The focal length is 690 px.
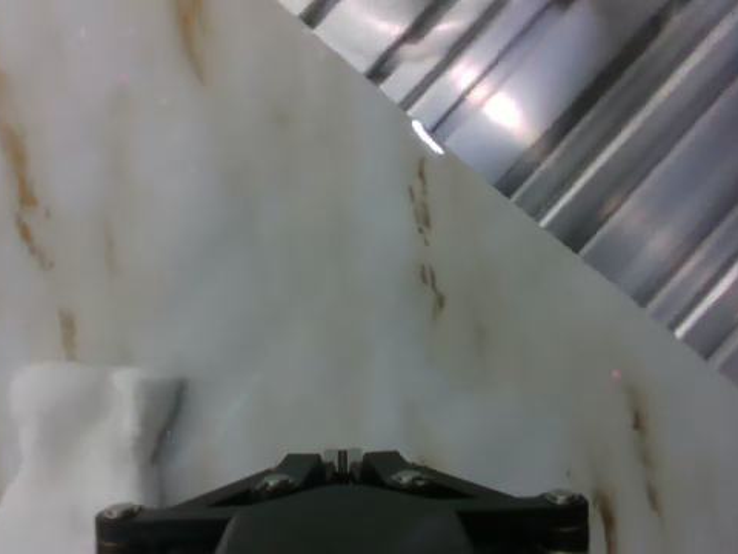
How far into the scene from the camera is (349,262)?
1.028 feet

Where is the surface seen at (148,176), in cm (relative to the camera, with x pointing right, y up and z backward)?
(-9.9, 4.5, -31.1)

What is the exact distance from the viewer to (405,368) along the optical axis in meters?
0.314

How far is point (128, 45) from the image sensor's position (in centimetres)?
31.1

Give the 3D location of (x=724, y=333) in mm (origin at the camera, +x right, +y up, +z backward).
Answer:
(161, -25, -320)

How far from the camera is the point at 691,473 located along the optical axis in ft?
1.040

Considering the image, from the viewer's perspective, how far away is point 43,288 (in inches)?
12.20

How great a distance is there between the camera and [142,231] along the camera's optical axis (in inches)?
12.24

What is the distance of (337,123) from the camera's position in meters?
0.314

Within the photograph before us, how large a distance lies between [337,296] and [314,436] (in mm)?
64

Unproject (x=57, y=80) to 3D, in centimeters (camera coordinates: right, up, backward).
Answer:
(-14.0, 8.8, -31.1)

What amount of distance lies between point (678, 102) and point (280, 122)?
0.181 meters

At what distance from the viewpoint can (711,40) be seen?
320 mm

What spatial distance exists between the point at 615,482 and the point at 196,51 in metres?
0.270

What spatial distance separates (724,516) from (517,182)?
176mm

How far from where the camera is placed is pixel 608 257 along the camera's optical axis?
1.045ft

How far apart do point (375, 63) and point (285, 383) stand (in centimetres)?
15.1

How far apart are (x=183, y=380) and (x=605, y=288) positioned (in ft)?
0.637
